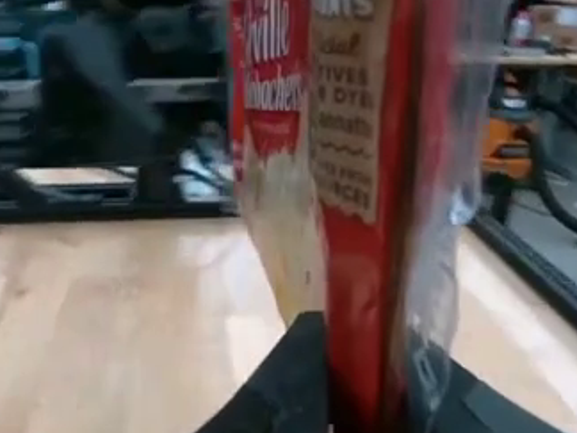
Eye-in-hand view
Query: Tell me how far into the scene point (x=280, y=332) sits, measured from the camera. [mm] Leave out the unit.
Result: 466
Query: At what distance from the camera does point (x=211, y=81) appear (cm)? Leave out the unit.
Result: 27.9
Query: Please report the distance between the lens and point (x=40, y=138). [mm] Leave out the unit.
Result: 248
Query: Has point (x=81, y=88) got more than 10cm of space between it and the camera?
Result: Yes.
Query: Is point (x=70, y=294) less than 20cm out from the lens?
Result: No.
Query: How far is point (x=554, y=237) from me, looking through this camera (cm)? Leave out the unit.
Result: 258.0
